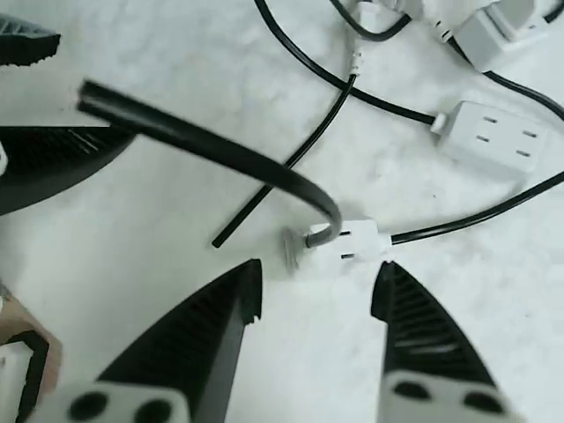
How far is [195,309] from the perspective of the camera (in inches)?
4.23

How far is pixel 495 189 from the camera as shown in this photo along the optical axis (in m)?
0.23

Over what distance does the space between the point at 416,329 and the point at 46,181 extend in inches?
5.01

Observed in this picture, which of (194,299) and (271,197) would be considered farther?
(271,197)

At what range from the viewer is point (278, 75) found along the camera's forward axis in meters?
0.24

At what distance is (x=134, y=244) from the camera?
223 millimetres

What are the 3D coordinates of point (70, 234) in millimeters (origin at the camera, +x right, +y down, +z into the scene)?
(-122, 13, 223)

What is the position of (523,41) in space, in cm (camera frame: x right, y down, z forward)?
(12.3, -8.9, 20.9)

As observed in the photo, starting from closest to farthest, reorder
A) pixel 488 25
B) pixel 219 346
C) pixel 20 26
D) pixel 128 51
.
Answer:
pixel 219 346, pixel 20 26, pixel 488 25, pixel 128 51

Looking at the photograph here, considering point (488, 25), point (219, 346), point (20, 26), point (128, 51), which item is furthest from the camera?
point (128, 51)

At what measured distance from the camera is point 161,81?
0.774 feet

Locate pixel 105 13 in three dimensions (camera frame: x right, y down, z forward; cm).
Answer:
(-11.2, -12.0, 24.1)

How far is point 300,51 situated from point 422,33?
0.08 meters

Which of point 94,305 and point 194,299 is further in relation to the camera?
point 94,305

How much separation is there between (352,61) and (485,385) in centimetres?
19.5

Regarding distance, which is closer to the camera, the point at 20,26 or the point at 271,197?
the point at 20,26

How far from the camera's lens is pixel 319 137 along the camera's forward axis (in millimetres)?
231

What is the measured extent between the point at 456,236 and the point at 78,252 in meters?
0.21

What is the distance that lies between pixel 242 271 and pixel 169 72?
15.8 centimetres

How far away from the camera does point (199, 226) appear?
0.22 metres

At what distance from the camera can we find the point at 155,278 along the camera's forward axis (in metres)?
0.22

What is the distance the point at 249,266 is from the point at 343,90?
0.14 metres

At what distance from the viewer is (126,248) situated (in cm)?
22.2
